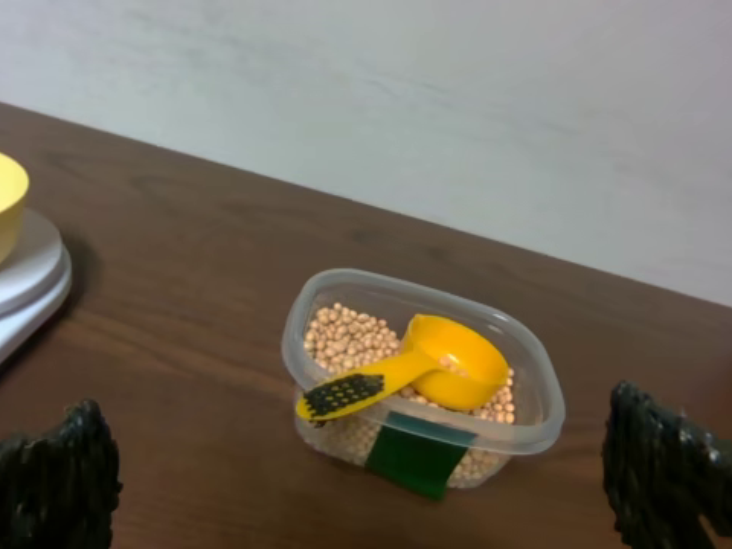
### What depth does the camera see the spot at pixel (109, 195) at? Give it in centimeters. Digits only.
46.7

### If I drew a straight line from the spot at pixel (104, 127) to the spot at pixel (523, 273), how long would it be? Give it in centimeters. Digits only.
53.1

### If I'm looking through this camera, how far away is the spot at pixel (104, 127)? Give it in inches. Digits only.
22.9

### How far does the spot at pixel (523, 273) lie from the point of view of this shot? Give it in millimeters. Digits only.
589

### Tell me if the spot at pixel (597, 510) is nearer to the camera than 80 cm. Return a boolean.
true

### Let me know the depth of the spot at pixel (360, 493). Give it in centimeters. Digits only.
27.4

